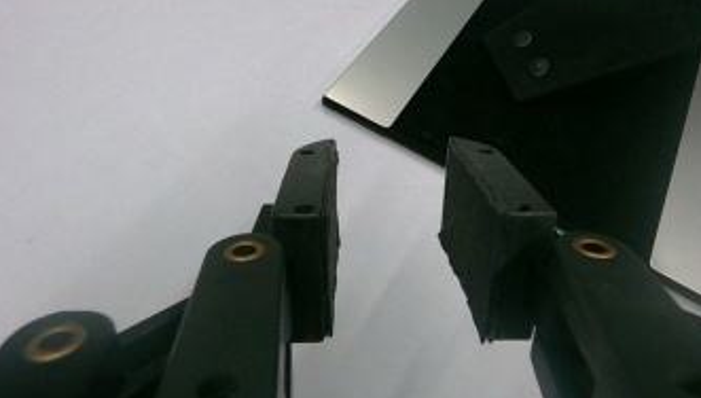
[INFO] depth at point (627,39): 15.7 centimeters
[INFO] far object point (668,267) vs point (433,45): Point (433,45)
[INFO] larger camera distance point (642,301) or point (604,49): Point (604,49)
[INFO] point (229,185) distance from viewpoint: 16.0 centimeters
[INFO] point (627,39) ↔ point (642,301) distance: 13.1 centimeters
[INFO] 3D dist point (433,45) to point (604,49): 7.1 centimeters
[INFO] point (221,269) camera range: 7.3 centimeters
